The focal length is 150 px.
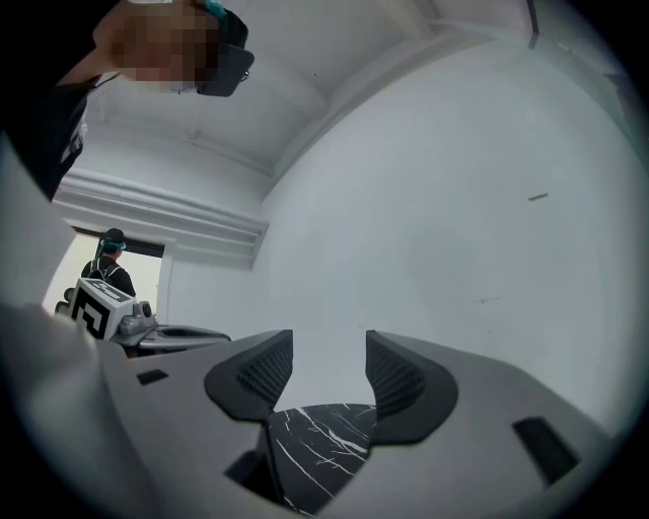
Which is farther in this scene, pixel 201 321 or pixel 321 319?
pixel 201 321

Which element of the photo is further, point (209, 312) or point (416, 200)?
point (209, 312)

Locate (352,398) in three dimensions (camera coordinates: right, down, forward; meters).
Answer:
(0.127, 0.692, 0.591)

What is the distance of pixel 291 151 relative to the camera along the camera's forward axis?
5.512 feet

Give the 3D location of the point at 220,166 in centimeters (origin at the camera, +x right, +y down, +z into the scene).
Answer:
(-132.8, -114.9, 153.0)

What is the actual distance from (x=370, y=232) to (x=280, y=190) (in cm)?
118.0

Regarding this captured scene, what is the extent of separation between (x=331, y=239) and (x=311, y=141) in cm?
130.2

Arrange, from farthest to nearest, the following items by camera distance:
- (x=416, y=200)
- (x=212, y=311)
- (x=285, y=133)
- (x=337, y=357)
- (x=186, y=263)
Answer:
(x=285, y=133)
(x=212, y=311)
(x=186, y=263)
(x=337, y=357)
(x=416, y=200)

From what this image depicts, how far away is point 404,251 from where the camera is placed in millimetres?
562

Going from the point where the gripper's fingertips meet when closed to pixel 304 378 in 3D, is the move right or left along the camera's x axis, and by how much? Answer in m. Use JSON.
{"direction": "left", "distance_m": 0.136}

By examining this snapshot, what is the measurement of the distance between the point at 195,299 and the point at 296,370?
1.262 m

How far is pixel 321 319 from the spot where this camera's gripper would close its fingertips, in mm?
785

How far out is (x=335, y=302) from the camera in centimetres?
78.3

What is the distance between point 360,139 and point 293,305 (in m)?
1.163

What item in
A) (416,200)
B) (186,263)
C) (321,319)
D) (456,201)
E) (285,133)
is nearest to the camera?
(456,201)

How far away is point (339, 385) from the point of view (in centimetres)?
66.2

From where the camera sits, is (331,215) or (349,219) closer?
(349,219)

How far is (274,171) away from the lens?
1.967m

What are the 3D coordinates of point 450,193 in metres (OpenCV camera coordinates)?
(0.450, -0.236, 0.442)

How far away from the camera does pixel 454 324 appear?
15.52 inches

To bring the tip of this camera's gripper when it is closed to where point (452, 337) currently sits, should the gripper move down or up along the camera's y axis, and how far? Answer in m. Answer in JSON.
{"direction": "down", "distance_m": 0.209}

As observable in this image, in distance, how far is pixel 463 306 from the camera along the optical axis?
0.384m

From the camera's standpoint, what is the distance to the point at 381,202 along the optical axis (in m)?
0.650

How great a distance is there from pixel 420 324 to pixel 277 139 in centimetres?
235.2

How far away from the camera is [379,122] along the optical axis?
2.206ft

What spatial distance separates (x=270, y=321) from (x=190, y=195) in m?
1.570

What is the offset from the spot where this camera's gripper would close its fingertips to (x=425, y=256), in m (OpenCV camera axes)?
(0.365, -0.057, 0.394)
